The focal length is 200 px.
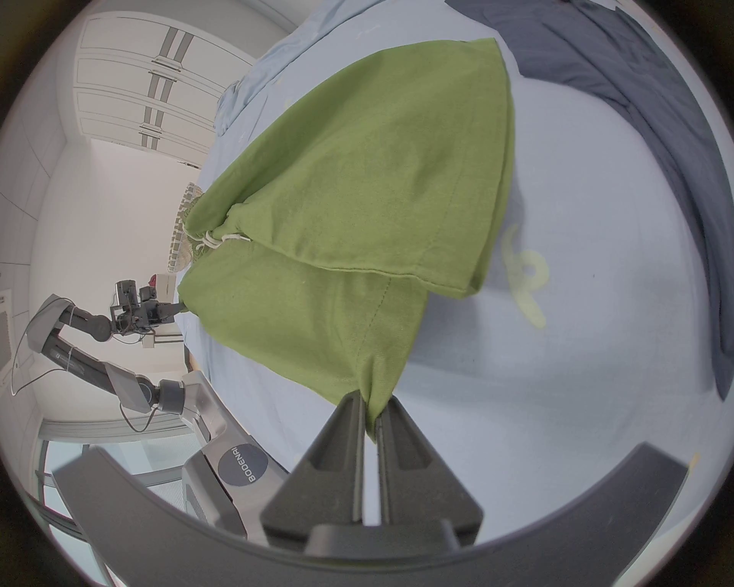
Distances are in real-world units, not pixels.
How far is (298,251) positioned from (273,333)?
77mm

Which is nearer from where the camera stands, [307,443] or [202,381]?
[307,443]

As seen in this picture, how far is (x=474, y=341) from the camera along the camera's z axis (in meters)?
0.091

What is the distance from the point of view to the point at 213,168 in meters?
0.541

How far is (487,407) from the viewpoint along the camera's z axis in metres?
0.083

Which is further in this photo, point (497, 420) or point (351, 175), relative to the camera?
point (351, 175)

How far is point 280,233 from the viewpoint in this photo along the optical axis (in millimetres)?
151

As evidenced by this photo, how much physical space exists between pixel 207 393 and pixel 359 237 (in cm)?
51.8

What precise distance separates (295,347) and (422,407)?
10.0 centimetres

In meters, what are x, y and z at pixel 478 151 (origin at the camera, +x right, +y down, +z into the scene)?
(0.061, -0.077, 0.084)

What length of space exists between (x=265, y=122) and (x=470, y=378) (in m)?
0.512

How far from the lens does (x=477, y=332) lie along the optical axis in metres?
0.091

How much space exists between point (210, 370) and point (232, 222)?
0.299 metres

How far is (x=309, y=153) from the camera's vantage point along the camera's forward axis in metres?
0.157

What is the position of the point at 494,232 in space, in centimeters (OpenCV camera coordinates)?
(6.2, -2.9, 8.3)

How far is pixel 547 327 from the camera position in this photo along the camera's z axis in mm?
72

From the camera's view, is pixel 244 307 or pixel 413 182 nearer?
pixel 413 182

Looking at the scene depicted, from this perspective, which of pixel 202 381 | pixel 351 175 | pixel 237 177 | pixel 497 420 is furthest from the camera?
pixel 202 381

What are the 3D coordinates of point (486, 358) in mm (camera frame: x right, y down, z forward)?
(60, 32, 87)

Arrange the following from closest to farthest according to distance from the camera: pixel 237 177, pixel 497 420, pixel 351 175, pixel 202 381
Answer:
pixel 497 420, pixel 351 175, pixel 237 177, pixel 202 381

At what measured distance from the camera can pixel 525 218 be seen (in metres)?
0.080

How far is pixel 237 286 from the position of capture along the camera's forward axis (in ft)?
0.654

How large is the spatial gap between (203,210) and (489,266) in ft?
1.085
